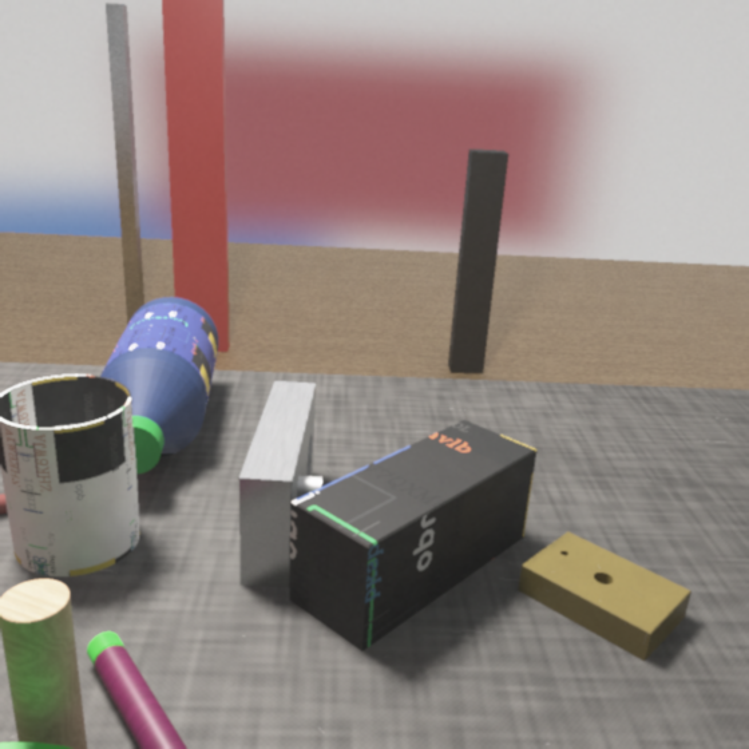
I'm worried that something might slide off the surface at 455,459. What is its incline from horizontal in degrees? 0
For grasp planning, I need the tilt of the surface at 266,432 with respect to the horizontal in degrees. 0
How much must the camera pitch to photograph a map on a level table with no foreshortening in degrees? 68
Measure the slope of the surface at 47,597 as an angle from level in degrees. 0
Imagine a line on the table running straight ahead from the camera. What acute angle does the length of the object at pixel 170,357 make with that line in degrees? 7
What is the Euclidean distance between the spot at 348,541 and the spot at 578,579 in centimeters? 12.2
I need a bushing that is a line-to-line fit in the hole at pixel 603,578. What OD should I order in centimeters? 0.9
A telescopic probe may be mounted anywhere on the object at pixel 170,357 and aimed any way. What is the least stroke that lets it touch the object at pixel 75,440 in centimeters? 0.5
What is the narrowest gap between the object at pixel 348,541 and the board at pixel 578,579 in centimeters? 2.4
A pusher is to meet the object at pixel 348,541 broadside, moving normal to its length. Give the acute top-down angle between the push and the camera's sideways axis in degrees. 42
